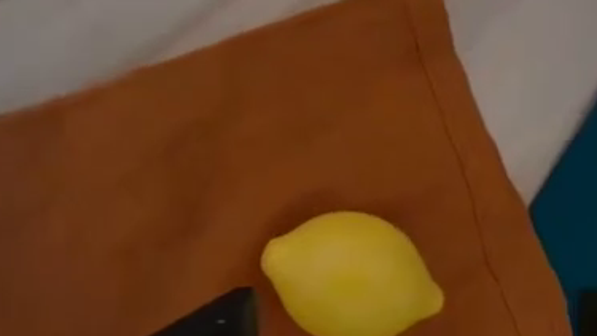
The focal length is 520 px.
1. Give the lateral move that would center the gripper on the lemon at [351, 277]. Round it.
Left by 0.02 meters
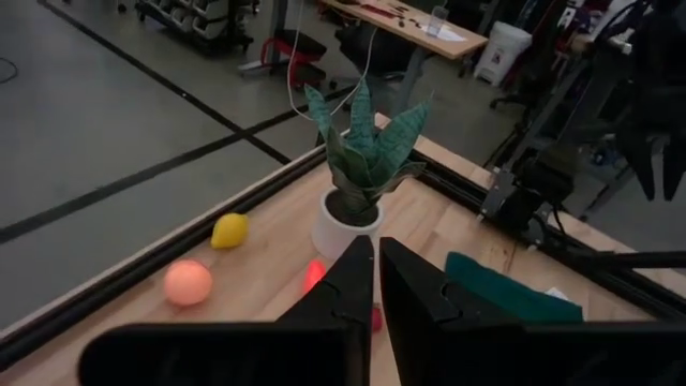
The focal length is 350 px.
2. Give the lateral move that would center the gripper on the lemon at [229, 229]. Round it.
Left by 0.17 meters
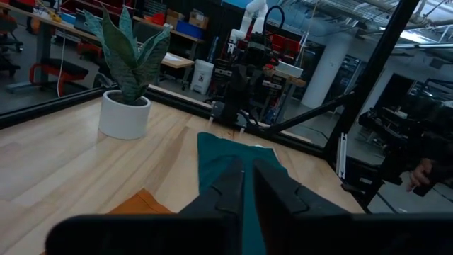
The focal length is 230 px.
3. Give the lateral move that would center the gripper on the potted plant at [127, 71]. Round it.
Left by 0.20 meters
